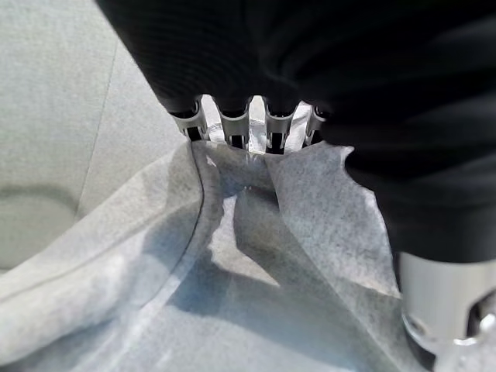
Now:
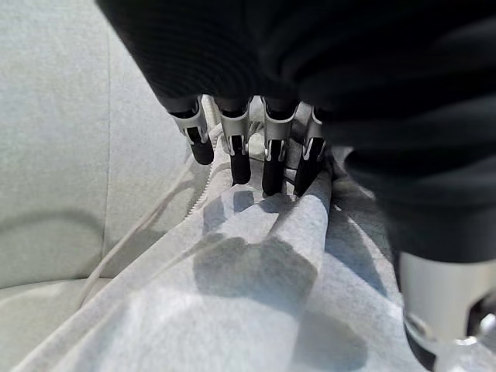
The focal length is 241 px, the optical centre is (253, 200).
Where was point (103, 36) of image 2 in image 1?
[111, 42]
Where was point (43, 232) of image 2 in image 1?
[3, 222]
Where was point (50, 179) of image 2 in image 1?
[23, 169]
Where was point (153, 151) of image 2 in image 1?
[138, 161]
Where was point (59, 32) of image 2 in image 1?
[66, 30]
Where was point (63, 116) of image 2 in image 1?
[51, 110]
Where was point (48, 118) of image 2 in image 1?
[36, 108]
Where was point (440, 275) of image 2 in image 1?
on the gripper
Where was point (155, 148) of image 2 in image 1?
[141, 159]
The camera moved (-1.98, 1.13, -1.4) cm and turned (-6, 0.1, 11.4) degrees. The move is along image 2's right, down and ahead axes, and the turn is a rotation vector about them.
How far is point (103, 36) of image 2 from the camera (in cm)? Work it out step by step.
Match in image 1: (111, 42)
Lens distortion: small
Without the rotation = (111, 42) rotated by (6, -0.1, -11.4) degrees = (67, 38)
Parallax in x = 67 − 103 = -36 px
Pixels from centre = 67 − 253 = -186 px
Depth = (focal length × move right − pixels from centre × move ahead) ÷ parallax = (241 × (-1.98) − (-186) × (-1.4)) ÷ (-36) = (-477.18 − 260.4) ÷ (-36) = -737.58 ÷ (-36) = 20.5 cm
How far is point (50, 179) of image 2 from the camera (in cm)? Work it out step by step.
Match in image 1: (23, 169)
Lens distortion: small
Without the rotation = (23, 169) rotated by (6, -0.1, -11.4) degrees = (16, 190)
Parallax in x = 16 − 50 = -34 px
Pixels from centre = 16 − 253 = -237 px
Depth = (focal length × move right − pixels from centre × move ahead) ÷ parallax = (241 × (-1.98) − (-237) × (-1.4)) ÷ (-34) = (-477.18 − 331.8) ÷ (-34) = -808.98 ÷ (-34) = 23.8 cm
